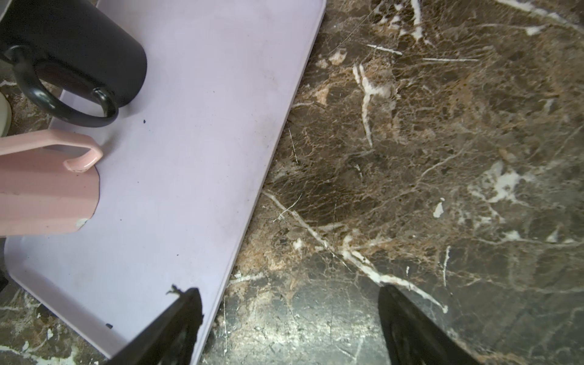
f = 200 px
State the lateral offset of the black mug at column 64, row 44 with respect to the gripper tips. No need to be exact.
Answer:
left: 0.19 metres
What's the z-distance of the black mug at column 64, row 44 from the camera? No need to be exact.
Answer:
0.17 metres
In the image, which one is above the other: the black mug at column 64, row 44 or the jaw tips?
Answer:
the black mug at column 64, row 44
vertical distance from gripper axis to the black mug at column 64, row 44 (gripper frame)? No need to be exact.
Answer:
up: 0.11 metres
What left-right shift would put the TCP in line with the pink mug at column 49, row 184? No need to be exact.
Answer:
left: 0.23 metres
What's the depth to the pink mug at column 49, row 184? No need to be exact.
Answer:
0.19 metres
